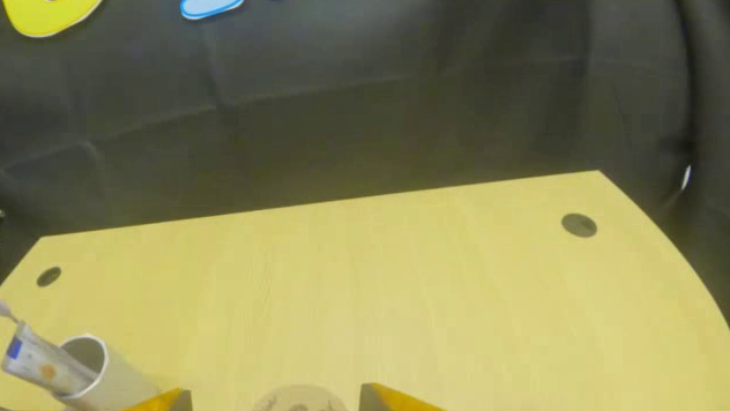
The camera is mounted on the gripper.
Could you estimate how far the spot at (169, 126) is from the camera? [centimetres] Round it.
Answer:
57 centimetres
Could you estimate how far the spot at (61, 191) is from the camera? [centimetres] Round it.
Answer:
60 centimetres
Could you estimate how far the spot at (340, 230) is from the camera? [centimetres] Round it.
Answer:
52 centimetres
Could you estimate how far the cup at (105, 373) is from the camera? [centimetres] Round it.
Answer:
20 centimetres
